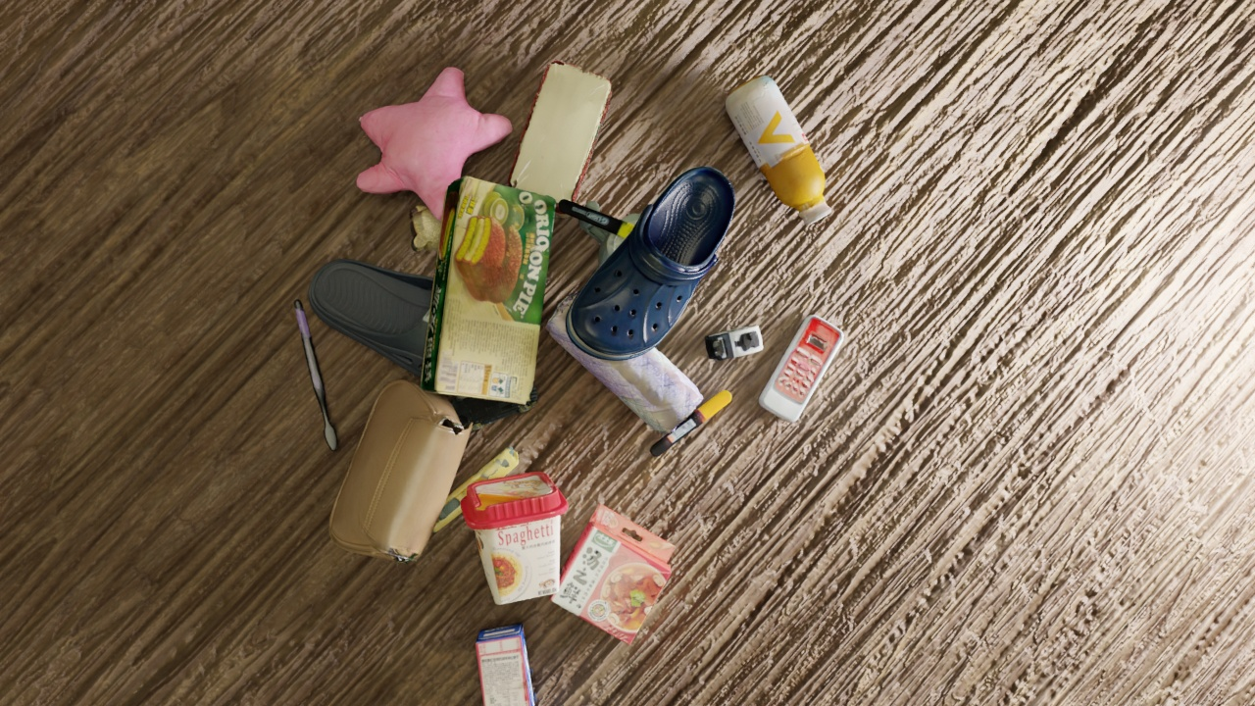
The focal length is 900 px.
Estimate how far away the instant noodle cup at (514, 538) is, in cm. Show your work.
Opposite edges: (514, 475), (514, 603)
True span ≈ 14.9 cm
Apparent span = 603 - 475 = 128 px
Distance = focal length * true span / apparent span = 900 * 14.9 / 128 = 104.8 cm
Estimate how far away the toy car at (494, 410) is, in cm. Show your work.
Opposite edges: (452, 406), (538, 396)
True span ≈ 10.5 cm
Apparent span = sqrt((538 - 452)^2 + (406 - 396)^2) = 87 px
Distance = focal length * true span / apparent span = 900 * 10.5 / 87 = 108.6 cm
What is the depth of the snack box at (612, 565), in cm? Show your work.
Opposite edges: (642, 526), (588, 622)
True span ≈ 13.3 cm
Apparent span = sqrt((642 - 588)^2 + (622 - 526)^2) = 110 px
Distance = focal length * true span / apparent span = 900 * 13.3 / 110 = 108.8 cm
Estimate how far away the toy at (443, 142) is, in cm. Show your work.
Opposite edges: (461, 70), (362, 192)
True span ≈ 18.7 cm
Apparent span = sqrt((461 - 362)^2 + (192 - 70)^2) = 157 px
Distance = focal length * true span / apparent span = 900 * 18.7 / 157 = 107.2 cm
